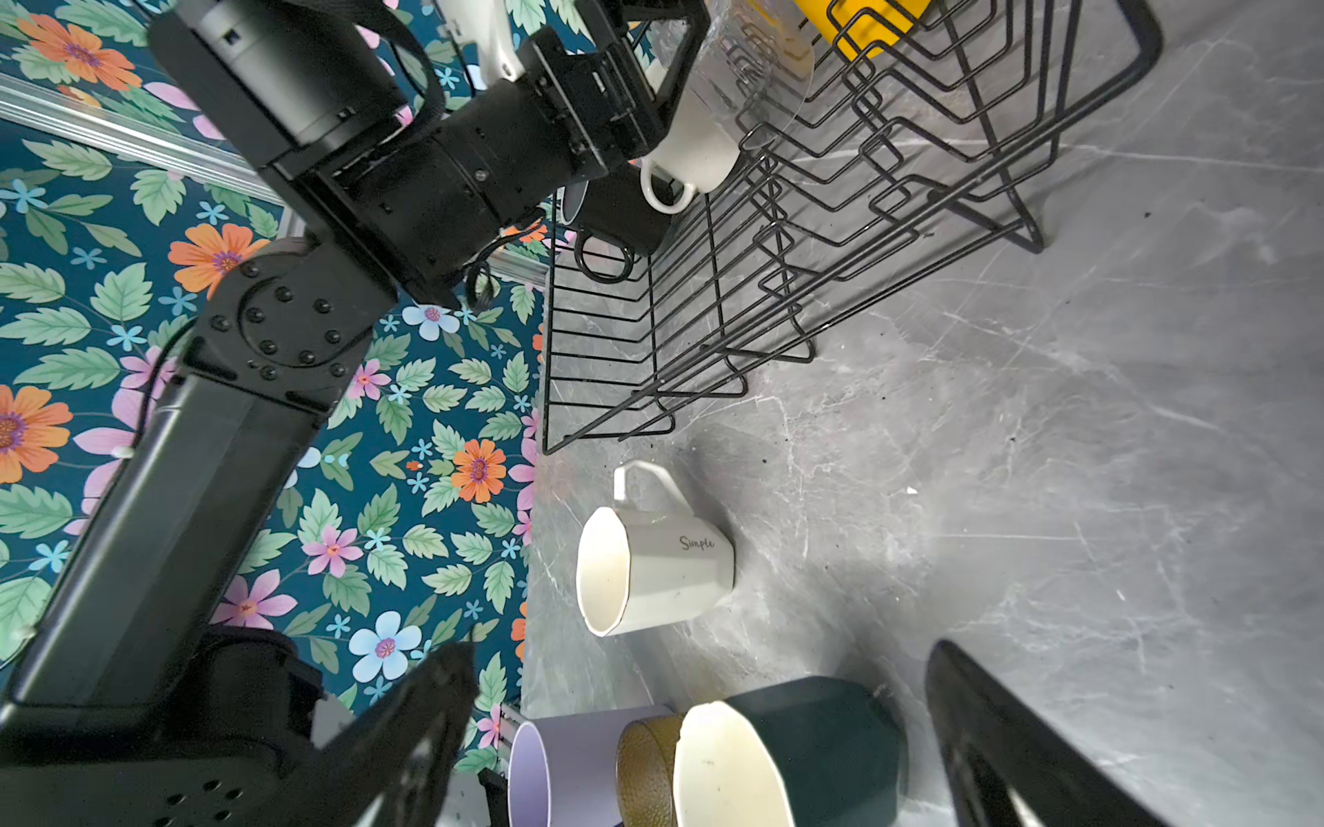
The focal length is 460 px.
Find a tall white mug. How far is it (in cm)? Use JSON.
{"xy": [655, 570], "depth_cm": 32.4}
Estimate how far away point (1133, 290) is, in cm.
21.4
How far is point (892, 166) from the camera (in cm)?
32.5
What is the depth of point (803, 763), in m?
0.209
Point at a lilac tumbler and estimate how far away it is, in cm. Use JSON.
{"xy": [563, 750], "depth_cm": 33.8}
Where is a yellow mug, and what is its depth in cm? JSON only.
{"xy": [866, 29], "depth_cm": 29.8}
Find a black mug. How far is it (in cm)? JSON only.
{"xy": [604, 205], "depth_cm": 46.5}
